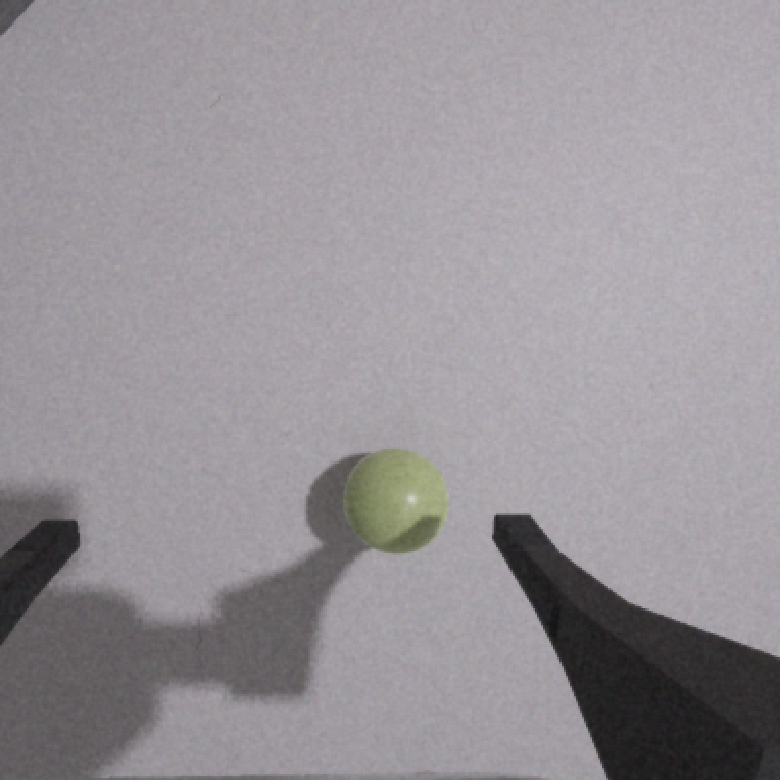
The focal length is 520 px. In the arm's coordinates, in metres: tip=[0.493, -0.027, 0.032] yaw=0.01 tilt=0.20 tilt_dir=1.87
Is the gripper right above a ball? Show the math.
Ball: pixel (395, 501)
Going straight down, the gripper lands at: (309, 477)
Gap right in the image ≈ 0.026 m
Gap up in the image ≈ 0.001 m
Image right, in the arm's axes = (cos(yaw), sin(yaw)) = (cos(0.01), sin(0.01)) = (1.000, 0.010)
Image up, in the arm's axes = (-sin(yaw), cos(yaw)) = (-0.010, 1.000)
Move = gap right × image right + gap up × image up = 0.026 × (1.000, 0.010) + 0.001 × (-0.010, 1.000) = (0.026, 0.001) m
Goal = tip + move = (0.493, -0.027) + (0.026, 0.001) = (0.519, -0.026) m
Length of the move = √(0.026² + 0.001²) = 0.026 m
Lined up (within 0.02 m)? 0.026 ≥ 0.02, so no
